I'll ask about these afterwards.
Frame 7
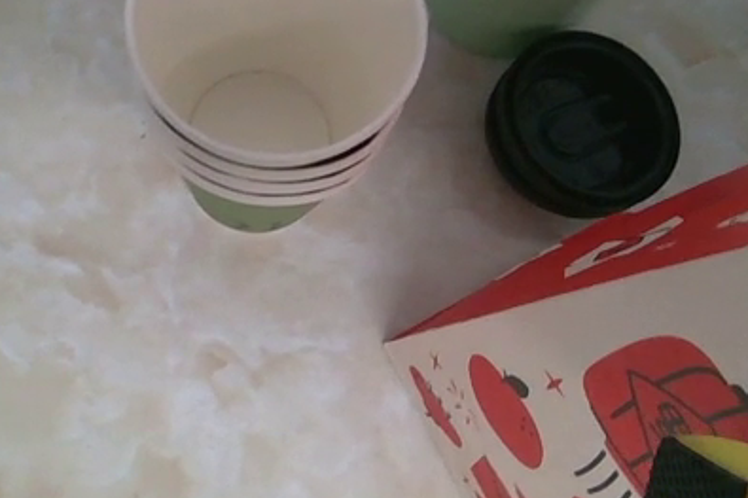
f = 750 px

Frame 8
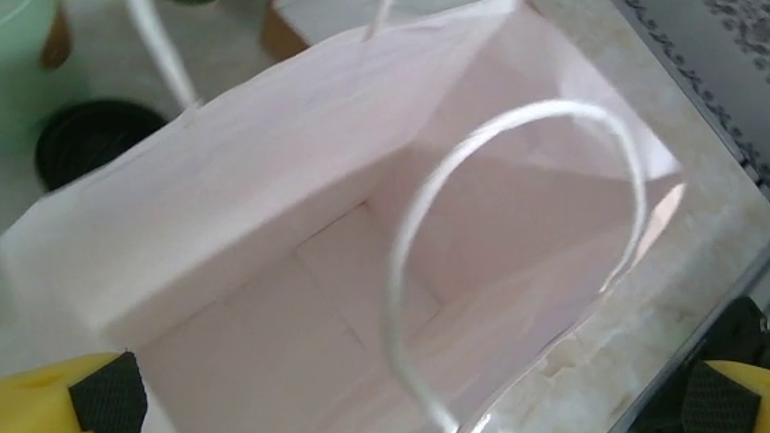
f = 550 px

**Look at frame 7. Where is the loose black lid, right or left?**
right

